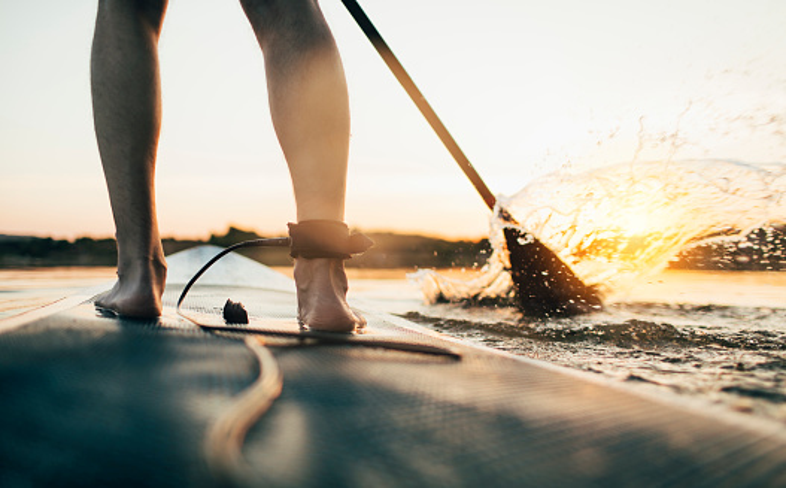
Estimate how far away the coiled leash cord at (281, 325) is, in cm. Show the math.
Edges: (209, 468), (442, 346)
Actual span ≈ 18.5 cm
Apparent span = √((442 − 209)² + (468 − 346)²) = 263 px
Focal length ≈ 500 px
Depth = focal length × actual span / apparent span = 500 × 18.5 / 263 = 35.2 cm
